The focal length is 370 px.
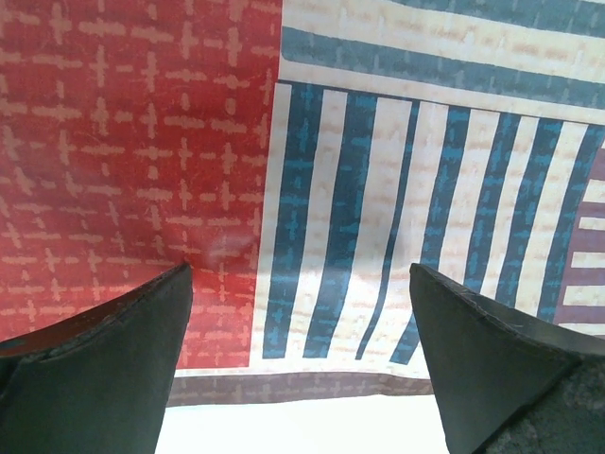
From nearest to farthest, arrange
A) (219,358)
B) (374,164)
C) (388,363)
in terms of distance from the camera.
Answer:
(374,164) → (219,358) → (388,363)

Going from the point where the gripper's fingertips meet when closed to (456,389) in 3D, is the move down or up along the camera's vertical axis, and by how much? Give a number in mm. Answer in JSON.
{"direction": "down", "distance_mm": 28}

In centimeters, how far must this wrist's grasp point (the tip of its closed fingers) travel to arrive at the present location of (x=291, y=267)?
1.0

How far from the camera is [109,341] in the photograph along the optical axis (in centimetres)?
8.6

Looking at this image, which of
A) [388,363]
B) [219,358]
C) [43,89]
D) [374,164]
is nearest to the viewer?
[43,89]

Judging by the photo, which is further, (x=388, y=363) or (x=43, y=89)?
(x=388, y=363)

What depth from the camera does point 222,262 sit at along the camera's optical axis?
15.2 cm

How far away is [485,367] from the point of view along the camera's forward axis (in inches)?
3.47

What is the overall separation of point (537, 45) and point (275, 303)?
149 mm

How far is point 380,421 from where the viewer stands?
0.207 metres

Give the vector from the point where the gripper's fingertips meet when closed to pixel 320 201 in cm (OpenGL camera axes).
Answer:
(0.9, 2.9, -0.1)

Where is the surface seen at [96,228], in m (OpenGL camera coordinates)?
(-0.078, 0.000, -0.137)

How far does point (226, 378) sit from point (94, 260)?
8.1 centimetres

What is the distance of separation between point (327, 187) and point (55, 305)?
119 millimetres

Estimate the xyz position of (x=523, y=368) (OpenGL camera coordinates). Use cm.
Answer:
(4.4, -2.8, -7.3)

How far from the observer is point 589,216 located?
0.179 meters

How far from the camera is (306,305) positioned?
0.549ft

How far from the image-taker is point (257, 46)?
125 millimetres

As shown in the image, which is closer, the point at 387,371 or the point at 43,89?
the point at 43,89

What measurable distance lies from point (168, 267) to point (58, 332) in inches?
2.62

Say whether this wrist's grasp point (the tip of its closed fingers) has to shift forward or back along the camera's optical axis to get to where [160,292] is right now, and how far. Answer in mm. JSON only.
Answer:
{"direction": "back", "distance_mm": 33}

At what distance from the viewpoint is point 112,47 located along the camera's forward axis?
0.383 feet

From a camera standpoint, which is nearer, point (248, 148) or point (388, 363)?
point (248, 148)

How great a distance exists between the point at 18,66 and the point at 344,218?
123 millimetres

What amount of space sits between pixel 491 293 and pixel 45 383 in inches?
7.29

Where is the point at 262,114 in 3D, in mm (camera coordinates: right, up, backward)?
(-16, 41, -133)

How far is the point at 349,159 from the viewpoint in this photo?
146 millimetres
